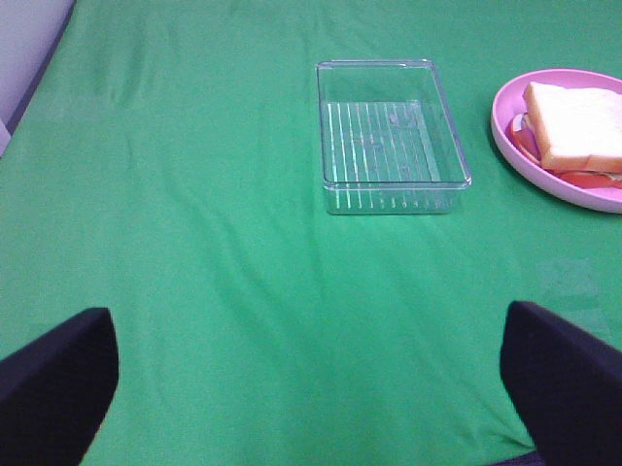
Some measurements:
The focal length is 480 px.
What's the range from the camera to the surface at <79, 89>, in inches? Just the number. 22.3
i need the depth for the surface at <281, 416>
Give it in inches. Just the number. 13.4
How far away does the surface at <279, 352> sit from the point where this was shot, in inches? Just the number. 14.6
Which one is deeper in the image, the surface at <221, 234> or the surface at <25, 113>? surface at <25, 113>
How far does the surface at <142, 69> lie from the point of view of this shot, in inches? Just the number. 23.5
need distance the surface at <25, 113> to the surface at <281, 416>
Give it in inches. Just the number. 17.2
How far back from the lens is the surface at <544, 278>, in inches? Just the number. 16.6
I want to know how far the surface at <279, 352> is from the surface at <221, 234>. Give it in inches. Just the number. 5.0
